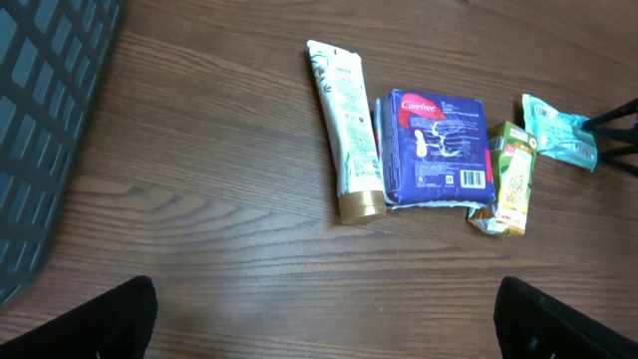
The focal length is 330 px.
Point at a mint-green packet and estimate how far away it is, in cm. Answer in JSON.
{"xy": [565, 144], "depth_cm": 43.8}
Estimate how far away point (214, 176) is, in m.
0.334
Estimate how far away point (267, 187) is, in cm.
34.5
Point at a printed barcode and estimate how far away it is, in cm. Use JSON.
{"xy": [473, 178], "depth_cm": 35.0}
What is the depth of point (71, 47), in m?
0.226
